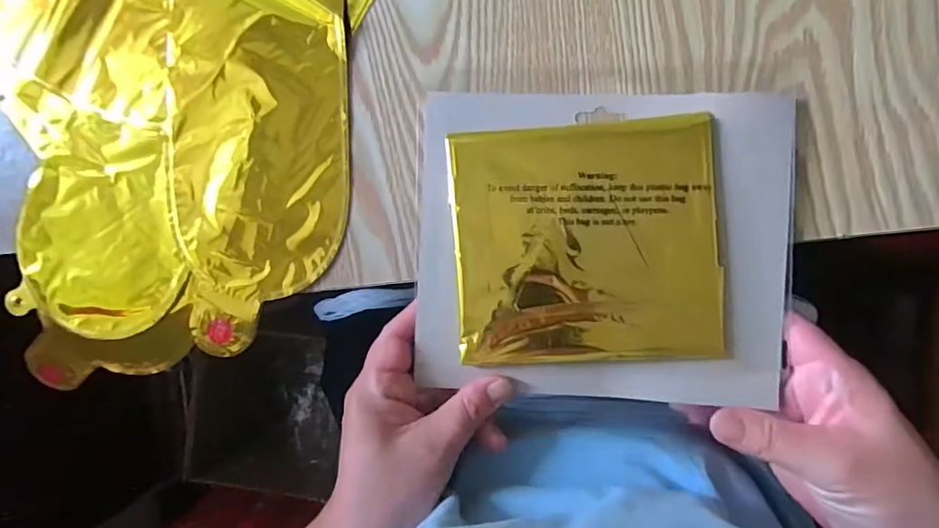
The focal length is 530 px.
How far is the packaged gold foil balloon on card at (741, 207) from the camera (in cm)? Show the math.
Edges: (417, 253), (790, 253)
Actual size ≈ 20.2 cm
Size in pixels = 790 - 417 = 373 px
Distance from the camera = focal length · actual size / size in pixels = 530 · 20.2 / 373 = 28.7 cm
